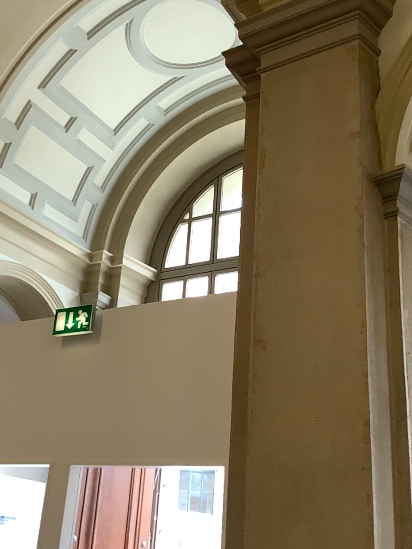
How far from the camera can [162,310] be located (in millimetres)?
4737

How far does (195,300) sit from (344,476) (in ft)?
6.91

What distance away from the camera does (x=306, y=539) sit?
267 centimetres

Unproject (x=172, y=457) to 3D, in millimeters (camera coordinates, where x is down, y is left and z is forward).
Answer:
(1145, 209, 4255)

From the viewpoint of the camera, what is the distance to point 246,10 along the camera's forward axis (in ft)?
12.7

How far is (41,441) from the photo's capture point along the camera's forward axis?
15.8 ft

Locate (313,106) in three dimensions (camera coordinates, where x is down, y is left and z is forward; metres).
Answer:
(-0.84, -0.53, 3.43)

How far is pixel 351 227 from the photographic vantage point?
10.1ft

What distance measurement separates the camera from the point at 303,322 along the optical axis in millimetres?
3040

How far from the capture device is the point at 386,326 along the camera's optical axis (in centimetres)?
292

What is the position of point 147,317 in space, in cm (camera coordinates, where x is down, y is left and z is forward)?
(30, 42, 479)

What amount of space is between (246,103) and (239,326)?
126cm

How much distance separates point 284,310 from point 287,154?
0.83 metres

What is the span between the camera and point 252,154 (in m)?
3.53

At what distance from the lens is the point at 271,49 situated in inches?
145
